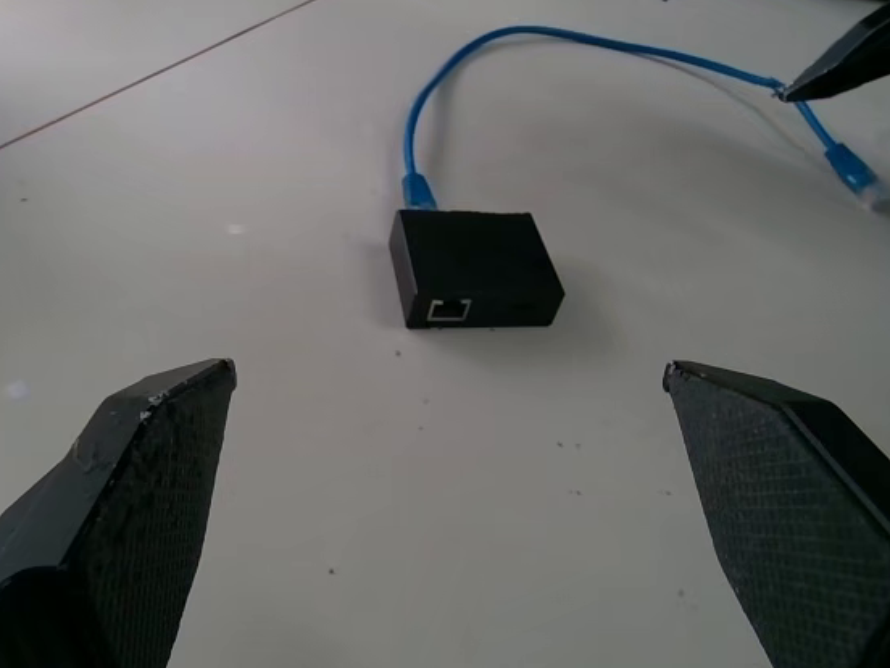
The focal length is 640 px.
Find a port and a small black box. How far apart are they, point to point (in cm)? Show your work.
Port: pixel (453, 310), depth ≈ 21.1 cm
Small black box: pixel (473, 270), depth ≈ 21.5 cm
Difference across the image ≈ 1.5 cm
Depth difference = 21.5 - 21.1 = 0.4 cm
Straight-line distance = sqrt(difference across the image^2 + depth difference^2) = sqrt(1.5^2 + 0.4^2) = 1.6 cm
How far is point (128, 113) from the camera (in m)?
0.27
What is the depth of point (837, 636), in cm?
6.3
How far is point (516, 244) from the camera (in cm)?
22.6
